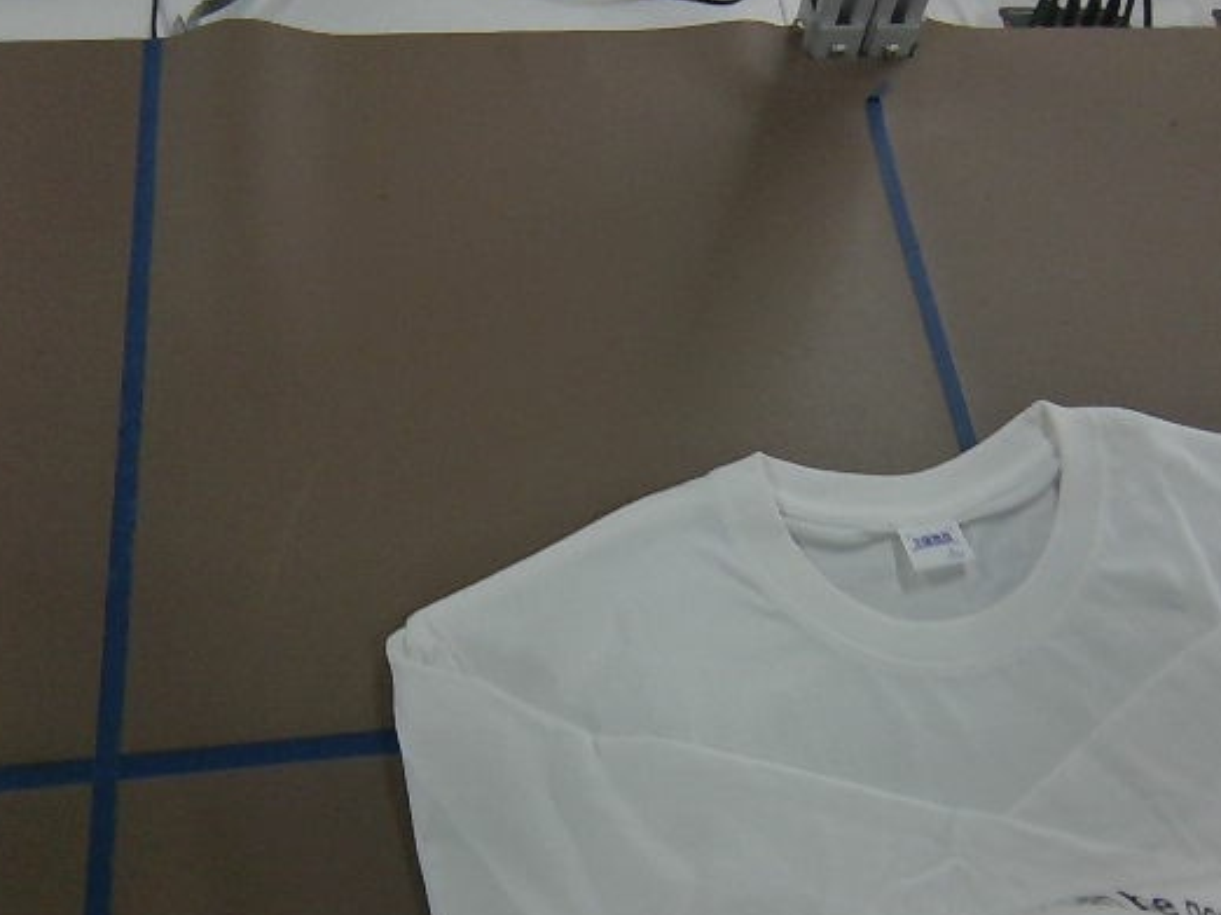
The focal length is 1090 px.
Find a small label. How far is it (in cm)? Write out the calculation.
Pixel: (932, 548)
Endpoints: (907, 551), (964, 540)
Apparent span = √((964 − 907)² + (551 − 540)²) = 58 px
True span ≈ 2.9 cm
Distance from the camera = focal length × true span / apparent span = 1090 × 2.9 / 58 = 54.5 cm
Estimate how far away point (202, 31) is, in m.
0.601
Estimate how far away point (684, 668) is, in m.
0.476
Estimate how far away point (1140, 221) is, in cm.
61.1
